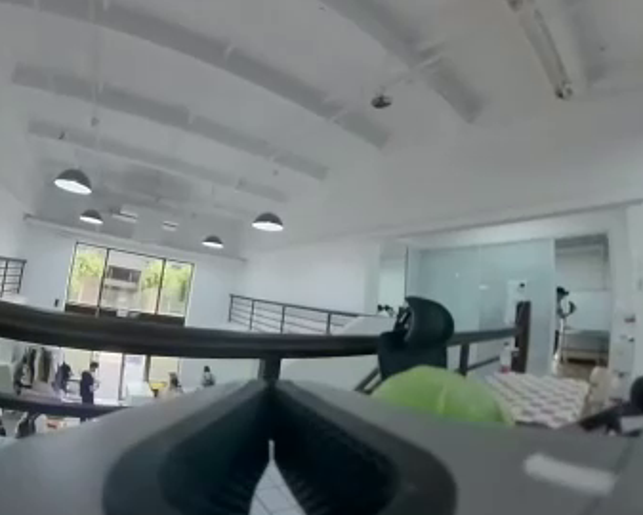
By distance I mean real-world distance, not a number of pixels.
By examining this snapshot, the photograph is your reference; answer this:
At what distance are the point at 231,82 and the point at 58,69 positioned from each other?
7.672 ft

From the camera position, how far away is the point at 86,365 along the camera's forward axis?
4.10m

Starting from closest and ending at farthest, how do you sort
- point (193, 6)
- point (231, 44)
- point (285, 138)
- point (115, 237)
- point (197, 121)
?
point (193, 6)
point (231, 44)
point (197, 121)
point (285, 138)
point (115, 237)

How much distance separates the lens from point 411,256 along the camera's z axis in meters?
5.48

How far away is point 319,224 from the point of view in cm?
506.9

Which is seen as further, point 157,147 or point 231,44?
point 157,147

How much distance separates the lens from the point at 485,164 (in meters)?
3.27

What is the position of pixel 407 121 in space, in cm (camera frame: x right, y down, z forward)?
(121.0, -181.6, 369.0)

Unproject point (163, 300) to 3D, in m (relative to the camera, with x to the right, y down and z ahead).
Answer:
(-3.126, 0.908, 5.166)

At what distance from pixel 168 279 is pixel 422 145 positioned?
203.11 inches

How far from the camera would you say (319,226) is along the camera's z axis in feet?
16.59

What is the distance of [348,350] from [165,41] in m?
3.25

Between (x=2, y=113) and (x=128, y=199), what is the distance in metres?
2.78

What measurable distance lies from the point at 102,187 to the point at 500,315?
7.51m

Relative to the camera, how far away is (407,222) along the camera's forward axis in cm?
391.3

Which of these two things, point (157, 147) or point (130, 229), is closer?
point (157, 147)

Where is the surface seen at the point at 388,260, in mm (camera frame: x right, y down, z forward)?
(1223, 56, 5344)

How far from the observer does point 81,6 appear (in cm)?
160.4

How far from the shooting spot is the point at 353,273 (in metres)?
4.84

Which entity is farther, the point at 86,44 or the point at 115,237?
the point at 115,237

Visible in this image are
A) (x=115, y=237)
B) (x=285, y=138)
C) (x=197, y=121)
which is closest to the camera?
(x=197, y=121)

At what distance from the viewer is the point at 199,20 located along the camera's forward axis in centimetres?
213.1

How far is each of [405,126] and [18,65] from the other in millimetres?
5353
